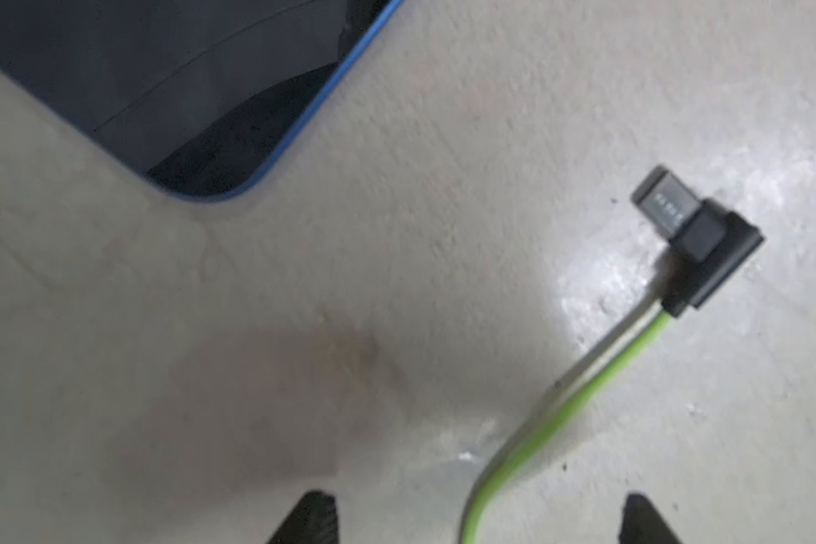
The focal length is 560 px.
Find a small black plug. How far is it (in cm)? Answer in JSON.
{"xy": [714, 238], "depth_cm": 9.8}
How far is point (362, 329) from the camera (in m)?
0.096
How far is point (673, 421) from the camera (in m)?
0.108
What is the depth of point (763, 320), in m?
0.105
